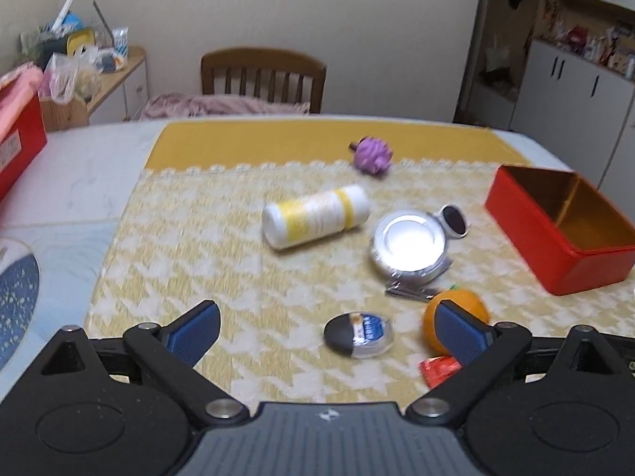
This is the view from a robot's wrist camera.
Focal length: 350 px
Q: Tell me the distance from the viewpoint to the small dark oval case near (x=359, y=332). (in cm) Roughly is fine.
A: Maybe 26 centimeters.
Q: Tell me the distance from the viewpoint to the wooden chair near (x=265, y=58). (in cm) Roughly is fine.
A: Maybe 109 centimeters.
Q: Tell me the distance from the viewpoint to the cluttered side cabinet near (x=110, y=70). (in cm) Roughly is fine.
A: Maybe 82 centimeters.
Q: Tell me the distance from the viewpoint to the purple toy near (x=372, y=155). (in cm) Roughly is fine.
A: Maybe 47 centimeters.
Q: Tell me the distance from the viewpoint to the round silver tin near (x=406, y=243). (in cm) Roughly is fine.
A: Maybe 33 centimeters.
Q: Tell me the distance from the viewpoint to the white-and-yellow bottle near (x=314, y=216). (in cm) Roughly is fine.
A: Maybe 34 centimeters.
